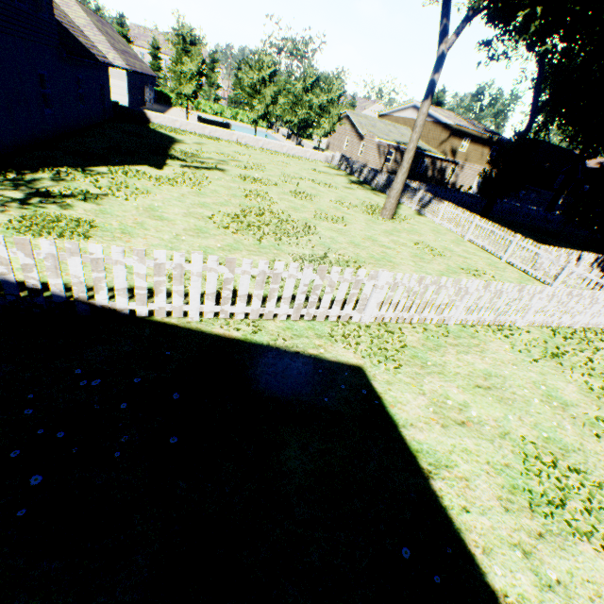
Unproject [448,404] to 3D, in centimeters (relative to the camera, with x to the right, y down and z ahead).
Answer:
(248, 173, 511)

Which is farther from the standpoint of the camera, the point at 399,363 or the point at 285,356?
the point at 399,363

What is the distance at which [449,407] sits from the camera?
5.05 m

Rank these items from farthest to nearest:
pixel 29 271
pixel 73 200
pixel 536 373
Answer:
pixel 73 200
pixel 536 373
pixel 29 271

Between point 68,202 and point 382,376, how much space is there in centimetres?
945

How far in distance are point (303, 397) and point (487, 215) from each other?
72.4 feet

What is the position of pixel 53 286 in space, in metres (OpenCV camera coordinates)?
(-3.64, -0.23, 4.43)

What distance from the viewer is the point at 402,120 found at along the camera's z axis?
153 feet

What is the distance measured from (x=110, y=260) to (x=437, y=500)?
5.45 meters

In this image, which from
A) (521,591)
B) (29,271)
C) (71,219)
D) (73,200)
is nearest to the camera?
(521,591)

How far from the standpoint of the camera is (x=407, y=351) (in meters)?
6.14

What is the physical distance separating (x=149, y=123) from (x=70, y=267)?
90.9 feet

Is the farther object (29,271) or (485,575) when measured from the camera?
(29,271)

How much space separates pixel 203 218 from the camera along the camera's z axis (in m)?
9.73

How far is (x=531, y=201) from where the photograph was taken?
165 feet

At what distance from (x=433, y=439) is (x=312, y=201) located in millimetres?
13233

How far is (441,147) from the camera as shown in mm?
38906

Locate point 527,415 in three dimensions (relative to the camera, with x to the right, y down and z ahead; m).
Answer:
(3.97, 2.01, 5.33)

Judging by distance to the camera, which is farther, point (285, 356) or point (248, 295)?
point (248, 295)

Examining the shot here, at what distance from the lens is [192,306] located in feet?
17.2

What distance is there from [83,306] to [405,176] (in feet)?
48.2

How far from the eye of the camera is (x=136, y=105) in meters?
32.9

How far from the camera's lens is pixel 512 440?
476cm
